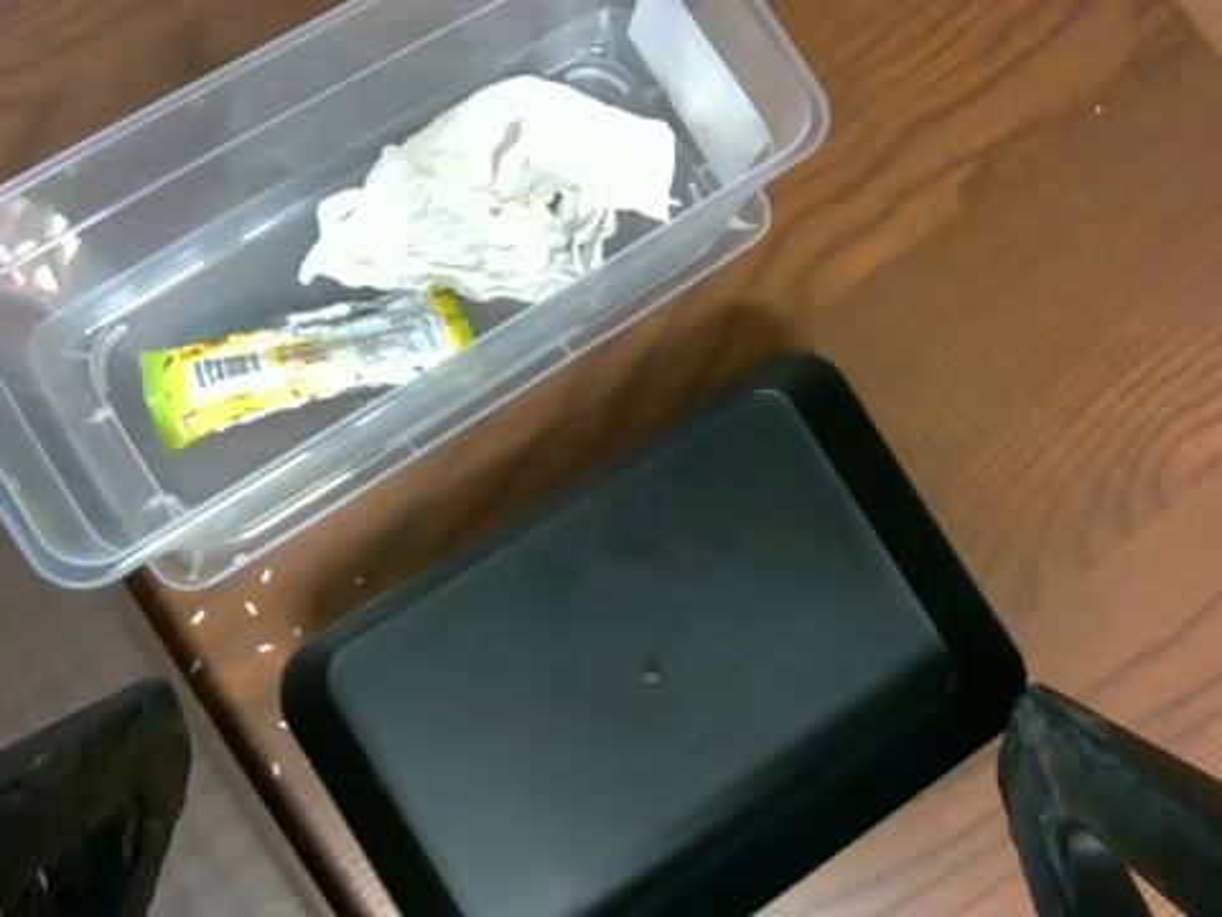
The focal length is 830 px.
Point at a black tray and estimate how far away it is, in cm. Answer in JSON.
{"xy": [637, 704], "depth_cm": 37.0}
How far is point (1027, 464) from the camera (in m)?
0.403
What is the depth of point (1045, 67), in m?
0.434
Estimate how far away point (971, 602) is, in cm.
35.6
